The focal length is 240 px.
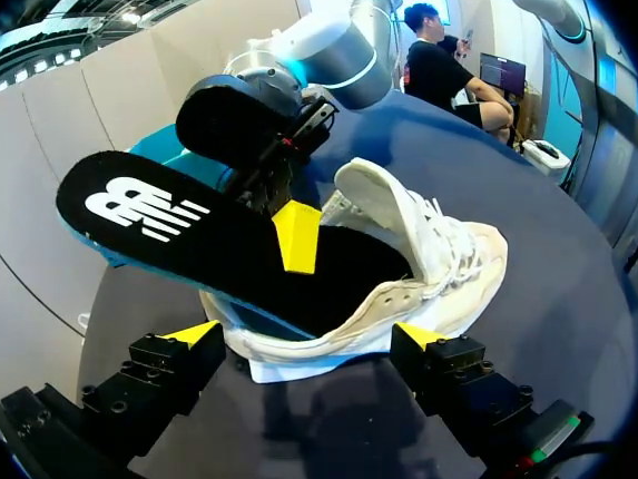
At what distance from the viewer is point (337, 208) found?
17.3 cm

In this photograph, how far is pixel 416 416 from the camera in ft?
0.48

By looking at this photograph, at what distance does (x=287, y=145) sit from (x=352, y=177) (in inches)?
2.37

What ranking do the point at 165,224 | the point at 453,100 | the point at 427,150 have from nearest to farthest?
1. the point at 165,224
2. the point at 427,150
3. the point at 453,100

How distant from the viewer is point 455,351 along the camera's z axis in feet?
0.22

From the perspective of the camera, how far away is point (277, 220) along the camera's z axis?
137 millimetres

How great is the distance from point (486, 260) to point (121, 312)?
468 millimetres

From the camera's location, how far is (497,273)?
0.17m

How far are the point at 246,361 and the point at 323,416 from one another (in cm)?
9.3

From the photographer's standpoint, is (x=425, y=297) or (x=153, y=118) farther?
(x=153, y=118)

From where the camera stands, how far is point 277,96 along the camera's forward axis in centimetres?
20.5

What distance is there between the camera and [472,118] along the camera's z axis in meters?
0.90

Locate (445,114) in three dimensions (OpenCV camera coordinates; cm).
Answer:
(40.6, -39.2, 58.9)

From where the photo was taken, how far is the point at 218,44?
1.47 m

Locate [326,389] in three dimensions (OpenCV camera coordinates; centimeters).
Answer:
(0.8, 13.3, 17.9)

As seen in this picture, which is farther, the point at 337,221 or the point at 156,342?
the point at 337,221

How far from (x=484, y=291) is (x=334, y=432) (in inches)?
6.87

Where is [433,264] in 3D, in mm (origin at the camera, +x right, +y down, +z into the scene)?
(68, 15, 127)

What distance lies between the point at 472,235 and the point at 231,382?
25.4cm

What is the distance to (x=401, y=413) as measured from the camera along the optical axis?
0.496 ft

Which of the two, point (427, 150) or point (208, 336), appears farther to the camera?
point (427, 150)

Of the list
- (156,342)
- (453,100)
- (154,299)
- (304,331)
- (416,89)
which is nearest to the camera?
(156,342)

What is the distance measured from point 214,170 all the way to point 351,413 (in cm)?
31.2
